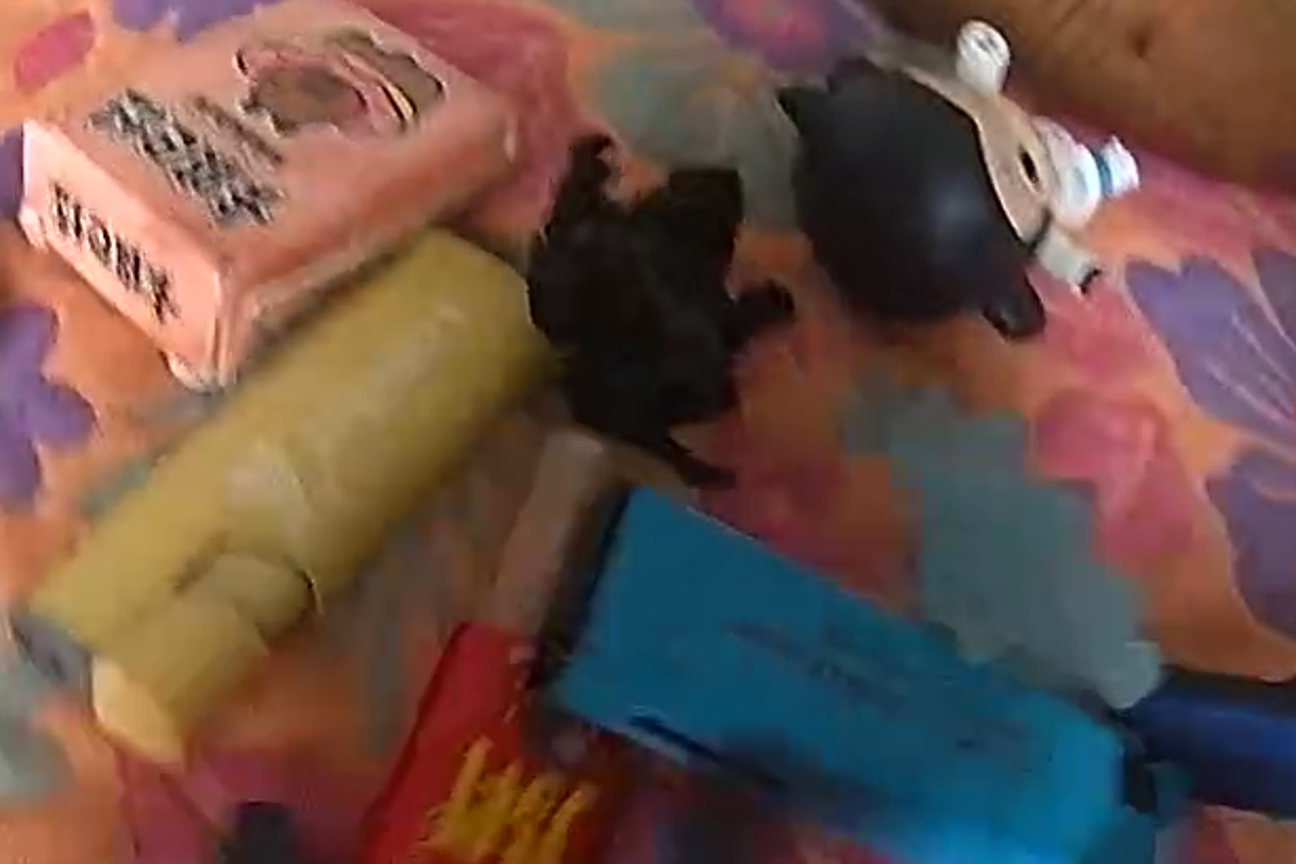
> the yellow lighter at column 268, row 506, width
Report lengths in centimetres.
2.3 cm.
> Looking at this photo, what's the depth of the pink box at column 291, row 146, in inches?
6.3 in.
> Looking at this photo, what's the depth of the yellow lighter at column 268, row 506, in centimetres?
13.6 cm.
